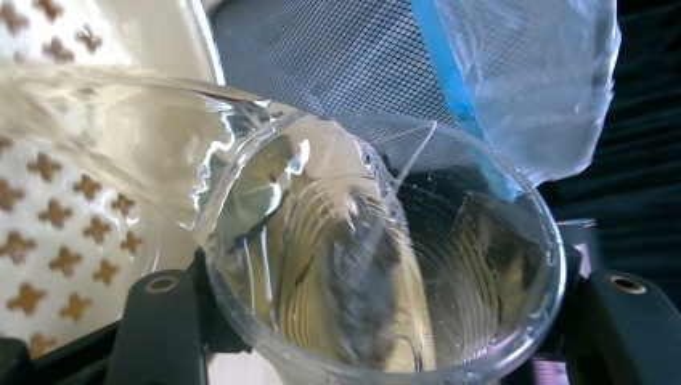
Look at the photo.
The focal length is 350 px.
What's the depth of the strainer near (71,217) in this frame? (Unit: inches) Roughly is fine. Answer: roughly 4in
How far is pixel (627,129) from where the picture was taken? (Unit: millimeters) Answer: roughly 1682mm
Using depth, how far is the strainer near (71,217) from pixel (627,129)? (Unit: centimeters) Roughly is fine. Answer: roughly 219cm
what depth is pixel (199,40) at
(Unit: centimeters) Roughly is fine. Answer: roughly 11cm
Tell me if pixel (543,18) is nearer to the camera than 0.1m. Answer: no
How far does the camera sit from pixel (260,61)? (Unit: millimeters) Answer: roughly 265mm
